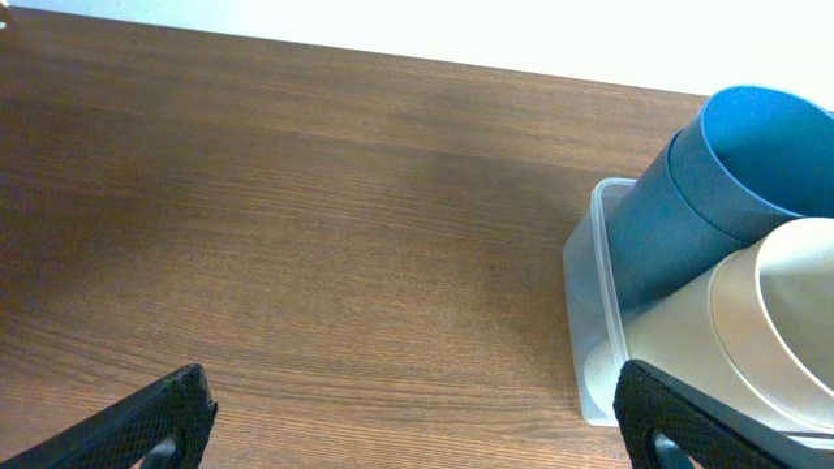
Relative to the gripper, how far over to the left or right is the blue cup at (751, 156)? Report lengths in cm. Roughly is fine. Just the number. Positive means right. +21
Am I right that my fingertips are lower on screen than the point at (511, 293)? yes
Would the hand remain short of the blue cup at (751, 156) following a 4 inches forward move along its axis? yes
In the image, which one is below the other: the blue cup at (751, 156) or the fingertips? the fingertips
